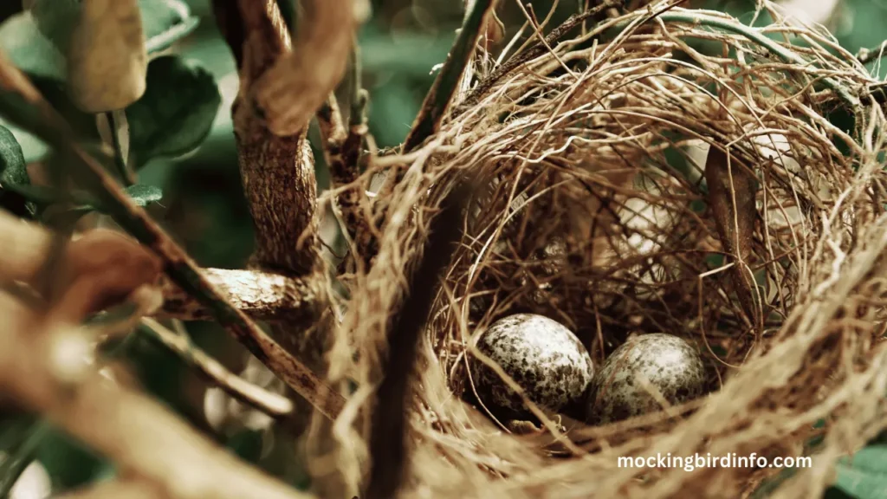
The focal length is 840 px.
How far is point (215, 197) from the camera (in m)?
0.22
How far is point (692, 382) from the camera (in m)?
0.15
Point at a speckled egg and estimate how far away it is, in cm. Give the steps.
Pixel: (532, 364)
Edges: (472, 359), (592, 372)
Apparent span = √((592 - 472)² + (372 - 359)²) = 121 px
True span ≈ 2.3 cm
Depth = focal length × true span / apparent span = 840 × 2.3 / 121 = 16.0 cm
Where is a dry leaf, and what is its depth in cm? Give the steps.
Pixel: (734, 219)
Edges: (721, 150), (753, 322)
Apparent span = √((753 - 721)² + (322 - 150)²) = 175 px
True span ≈ 3.3 cm
Depth = focal length × true span / apparent span = 840 × 3.3 / 175 = 15.8 cm
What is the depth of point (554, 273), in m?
0.18
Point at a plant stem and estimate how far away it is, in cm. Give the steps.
Pixel: (218, 372)
Edges: (142, 322), (288, 415)
Apparent span = √((288 - 142)² + (415 - 322)²) = 173 px
True span ≈ 3.6 cm
Depth = focal length × true span / apparent span = 840 × 3.6 / 173 = 17.5 cm
